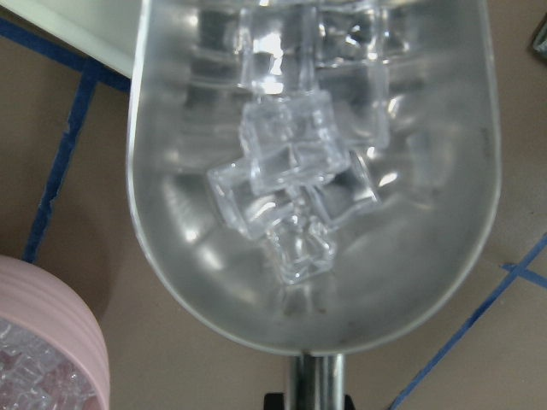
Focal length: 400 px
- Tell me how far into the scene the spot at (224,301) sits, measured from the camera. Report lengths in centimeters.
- ~14.2 cm
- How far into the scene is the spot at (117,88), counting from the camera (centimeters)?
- ~25.9 cm
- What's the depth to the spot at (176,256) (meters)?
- ~0.151 m
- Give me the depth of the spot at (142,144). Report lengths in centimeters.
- ~16.2 cm
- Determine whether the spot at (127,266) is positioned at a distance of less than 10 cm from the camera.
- No
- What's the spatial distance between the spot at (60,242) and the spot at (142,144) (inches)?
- ~7.4 in
